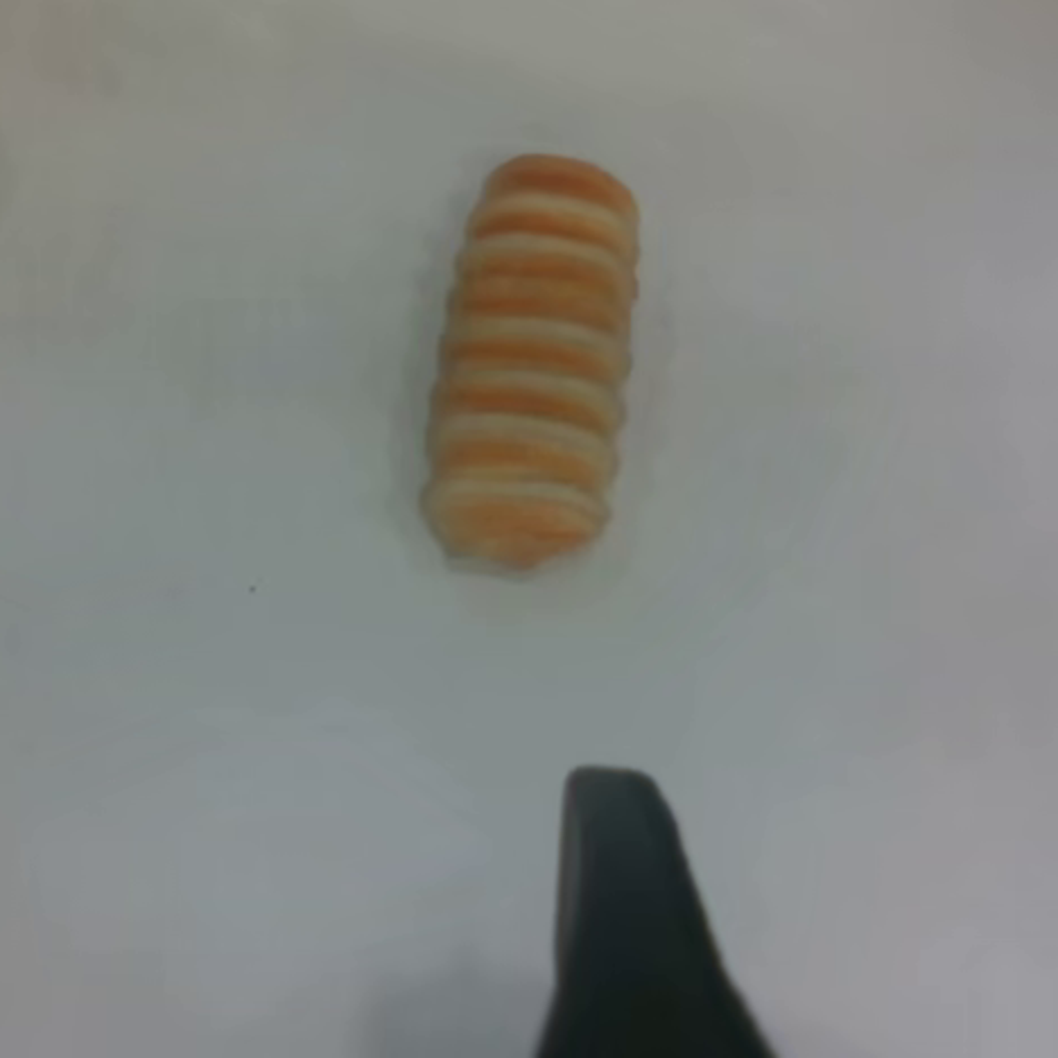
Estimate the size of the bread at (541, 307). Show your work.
True size ≈ 14.0 cm
Endpoints: (506, 566), (562, 159)
Apparent size = √((562 - 506)² + (566 - 159)²) = 411 px
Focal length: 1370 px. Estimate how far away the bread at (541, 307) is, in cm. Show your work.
Depth = focal length × true size / apparent size = 1370 × 14.0 / 411 = 46.7 cm
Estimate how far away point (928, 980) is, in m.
0.42
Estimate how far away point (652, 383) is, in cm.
48.2
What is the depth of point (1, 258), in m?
0.49
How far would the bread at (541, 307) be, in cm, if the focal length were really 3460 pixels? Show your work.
Depth = focal length × true size / apparent size = 3460 × 14.0 / 411 = 117.9 cm
